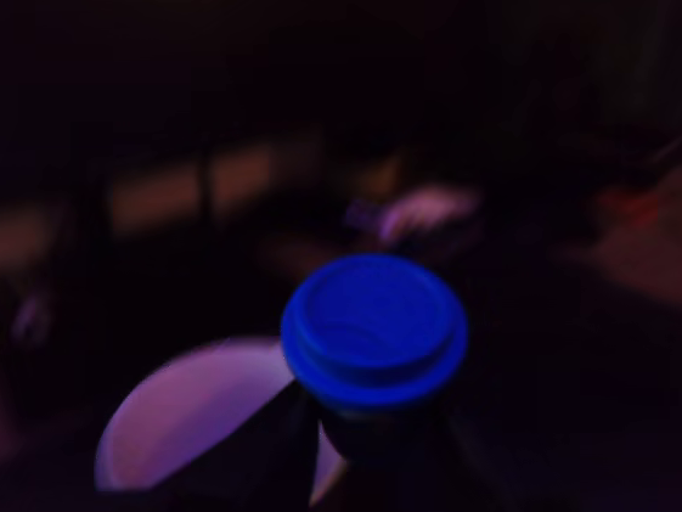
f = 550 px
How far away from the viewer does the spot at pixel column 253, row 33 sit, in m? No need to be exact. Around 0.32m.
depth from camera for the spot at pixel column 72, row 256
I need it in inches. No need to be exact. Around 16in.
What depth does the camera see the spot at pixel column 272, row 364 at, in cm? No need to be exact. Around 22cm.
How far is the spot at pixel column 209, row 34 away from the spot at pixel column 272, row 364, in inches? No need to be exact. Around 8in.
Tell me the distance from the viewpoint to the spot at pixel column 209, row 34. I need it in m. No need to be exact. Around 0.31m.
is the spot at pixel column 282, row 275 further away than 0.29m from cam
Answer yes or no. Yes.
